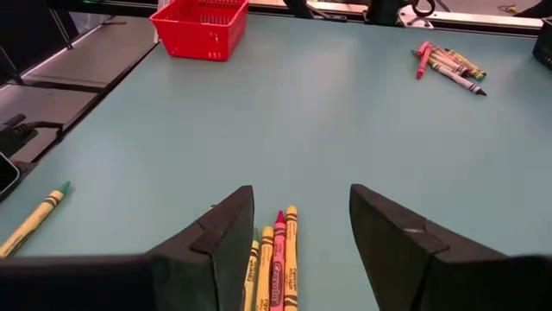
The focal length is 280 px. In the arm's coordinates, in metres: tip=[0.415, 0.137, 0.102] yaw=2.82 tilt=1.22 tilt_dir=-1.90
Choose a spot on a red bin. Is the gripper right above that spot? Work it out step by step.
Red bin: pixel (200, 25)
Spot straight below the gripper: (289, 299)
Offset right in the image ≈ -0.107 m
Offset up in the image ≈ 0.312 m
Image right, in the arm's axes = (cos(yaw), sin(yaw)) = (cos(2.82), sin(2.82)) = (-0.949, 0.316)
Image up, in the arm's axes = (-sin(yaw), cos(yaw)) = (-0.316, -0.949)
Move = offset right × image right + offset up × image up = -0.107 × (-0.949, 0.316) + 0.312 × (-0.316, -0.949) = (0.003, -0.330) m
Target = tip + move = (0.415, 0.137) + (0.003, -0.330) = (0.418, -0.193) m
Distance to move = √(0.003² + (-0.330)²) = 0.330 m
Lined up (within 0.02 m)? 0.330 ≥ 0.02, so no
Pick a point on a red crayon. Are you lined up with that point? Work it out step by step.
Red crayon: pixel (279, 259)
Spot straight below the gripper: (289, 299)
Offset right in the image ≈ -0.007 m
Offset up in the image ≈ 0.026 m
Image right, in the arm's axes = (cos(yaw), sin(yaw)) = (cos(2.82), sin(2.82)) = (-0.949, 0.316)
Image up, in the arm's axes = (-sin(yaw), cos(yaw)) = (-0.316, -0.949)
Move = offset right × image right + offset up × image up = -0.007 × (-0.949, 0.316) + 0.026 × (-0.316, -0.949) = (-0.002, -0.027) m
Target = tip + move = (0.415, 0.137) + (-0.002, -0.027) = (0.413, 0.110) m
Distance to move = √((-0.002)² + (-0.027)²) = 0.027 m
Lined up (within 0.02 m)? 0.027 ≥ 0.02, so no
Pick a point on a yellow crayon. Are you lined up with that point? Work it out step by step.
Yellow crayon: pixel (267, 241)
Spot straight below the gripper: (289, 299)
Offset right in the image ≈ -0.014 m
Offset up in the image ≈ 0.040 m
Image right, in the arm's axes = (cos(yaw), sin(yaw)) = (cos(2.82), sin(2.82)) = (-0.949, 0.316)
Image up, in the arm's axes = (-sin(yaw), cos(yaw)) = (-0.316, -0.949)
Move = offset right × image right + offset up × image up = -0.014 × (-0.949, 0.316) + 0.040 × (-0.316, -0.949) = (0.001, -0.042) m
Target = tip + move = (0.415, 0.137) + (0.001, -0.042) = (0.416, 0.095) m
Distance to move = √(0.001² + (-0.042)²) = 0.042 m
Lined up (within 0.02 m)? 0.042 ≥ 0.02, so no
